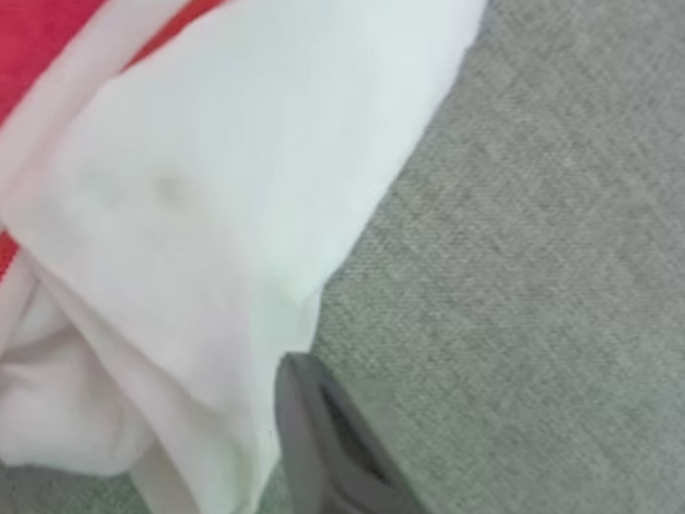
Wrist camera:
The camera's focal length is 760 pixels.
> Estimate the camera's range to the point at (x=116, y=314). (Unit: centimetres) Return JSON.
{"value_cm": 10.0}
> I'd like the distance from the camera to the point at (x=670, y=164). (Unit: centimetres) Return JSON.
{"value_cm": 18.7}
> Find the depth of the point at (x=68, y=294). (Unit: centimetres) Return JSON.
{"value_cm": 10.0}
> How far into the scene is the point at (x=90, y=155), counting from the camera, in centimetres? Return JSON.
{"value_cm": 10.1}
> Give me the depth of the point at (x=136, y=31). (Unit: centimetres) Return JSON.
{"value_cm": 11.0}
> Compared with the point at (x=617, y=156), is the point at (x=428, y=196) farther from the camera? Return JSON.
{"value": false}
